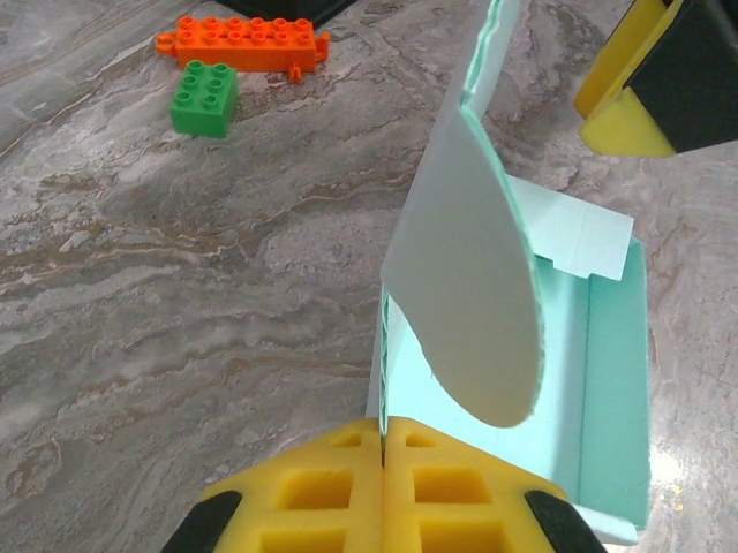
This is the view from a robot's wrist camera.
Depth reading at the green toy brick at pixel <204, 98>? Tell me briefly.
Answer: Estimated at 277 mm.
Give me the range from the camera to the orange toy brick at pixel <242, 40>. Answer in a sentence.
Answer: I'd say 317 mm.
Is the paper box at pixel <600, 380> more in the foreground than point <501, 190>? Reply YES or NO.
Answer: NO.
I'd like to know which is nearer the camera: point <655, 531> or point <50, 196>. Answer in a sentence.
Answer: I'd say point <655, 531>.
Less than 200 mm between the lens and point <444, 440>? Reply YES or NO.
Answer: YES.
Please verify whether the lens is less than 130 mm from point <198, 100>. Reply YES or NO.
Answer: NO.
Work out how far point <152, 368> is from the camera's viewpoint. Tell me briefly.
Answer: Close to 211 mm.
